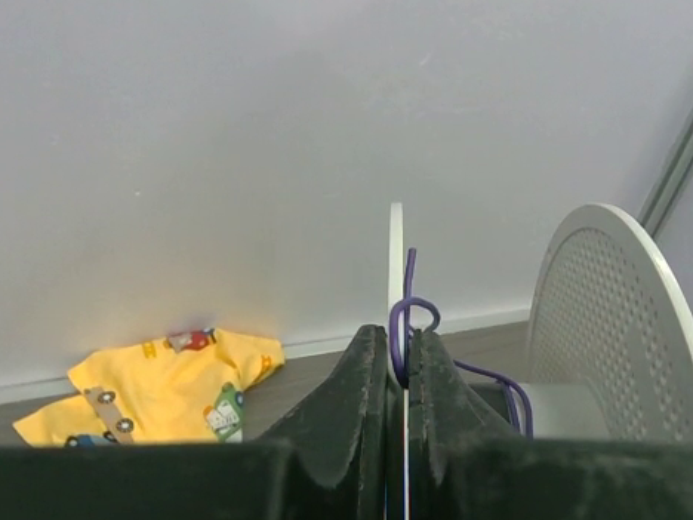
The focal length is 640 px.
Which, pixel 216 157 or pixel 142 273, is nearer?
pixel 216 157

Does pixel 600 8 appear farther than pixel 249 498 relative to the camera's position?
Yes

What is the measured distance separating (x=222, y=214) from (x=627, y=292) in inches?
22.51

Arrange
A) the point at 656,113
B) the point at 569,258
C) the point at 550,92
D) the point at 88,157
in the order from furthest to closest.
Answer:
the point at 656,113
the point at 550,92
the point at 88,157
the point at 569,258

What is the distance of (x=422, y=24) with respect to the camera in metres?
0.631

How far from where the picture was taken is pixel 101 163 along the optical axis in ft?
2.041

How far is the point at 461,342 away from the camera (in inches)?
34.92

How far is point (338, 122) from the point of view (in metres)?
0.671

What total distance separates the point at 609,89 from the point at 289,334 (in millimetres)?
506

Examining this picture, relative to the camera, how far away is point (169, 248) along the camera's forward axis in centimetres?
70.4

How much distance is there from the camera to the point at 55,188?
0.625m

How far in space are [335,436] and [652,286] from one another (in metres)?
0.106

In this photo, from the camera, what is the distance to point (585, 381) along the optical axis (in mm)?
202

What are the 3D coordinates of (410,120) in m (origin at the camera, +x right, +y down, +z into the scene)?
(0.072, -0.152, 0.698)

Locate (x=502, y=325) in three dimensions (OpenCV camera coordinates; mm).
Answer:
(232, 96, 929)

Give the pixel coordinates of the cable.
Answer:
(409, 295)

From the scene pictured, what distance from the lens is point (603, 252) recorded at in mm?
185

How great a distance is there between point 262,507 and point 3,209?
668 millimetres
